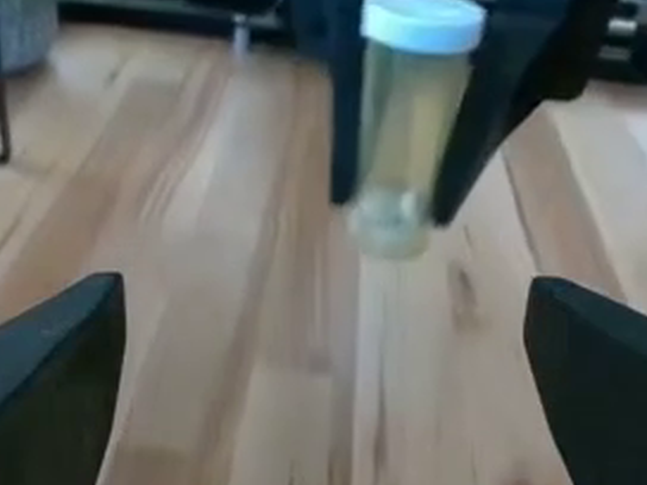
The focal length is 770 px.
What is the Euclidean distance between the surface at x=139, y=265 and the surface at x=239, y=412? around 101 mm
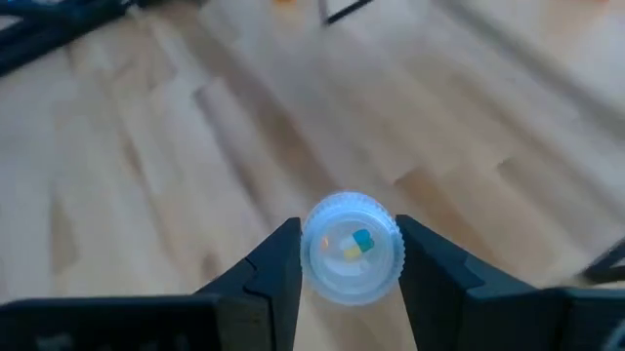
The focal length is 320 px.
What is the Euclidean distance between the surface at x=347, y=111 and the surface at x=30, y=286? around 379 mm
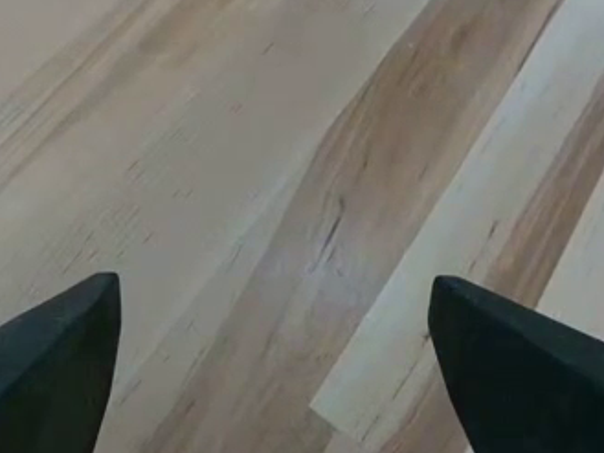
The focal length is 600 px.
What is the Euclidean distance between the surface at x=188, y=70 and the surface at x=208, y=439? around 119 mm
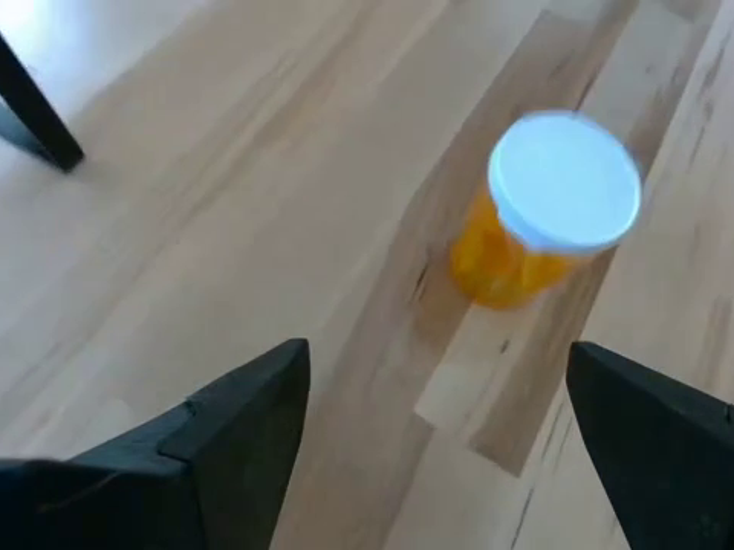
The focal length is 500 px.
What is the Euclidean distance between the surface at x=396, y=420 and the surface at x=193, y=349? around 77 mm
